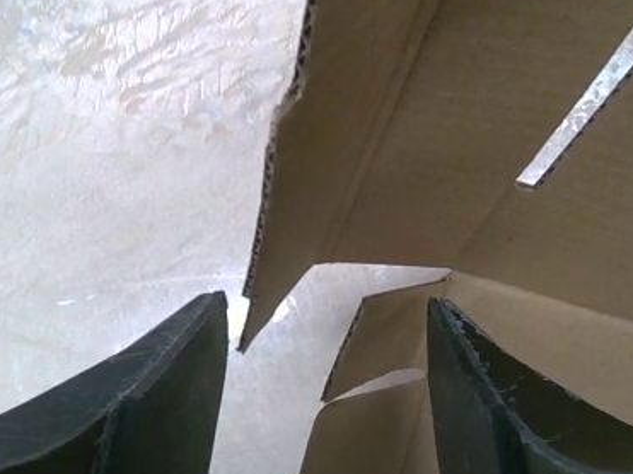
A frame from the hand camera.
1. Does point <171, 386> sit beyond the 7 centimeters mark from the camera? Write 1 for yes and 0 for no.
1
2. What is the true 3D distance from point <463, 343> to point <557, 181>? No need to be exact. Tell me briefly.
About 4 centimeters apart.
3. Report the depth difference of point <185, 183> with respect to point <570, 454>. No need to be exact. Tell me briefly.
Approximately 17 centimeters.
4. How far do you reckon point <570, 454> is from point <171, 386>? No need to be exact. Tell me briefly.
roughly 6 centimeters
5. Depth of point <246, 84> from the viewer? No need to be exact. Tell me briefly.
24 centimeters, roughly.
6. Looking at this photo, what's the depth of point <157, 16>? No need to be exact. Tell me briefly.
25 centimeters or so.
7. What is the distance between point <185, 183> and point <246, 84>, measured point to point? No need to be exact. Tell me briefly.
Roughly 4 centimeters in a straight line.
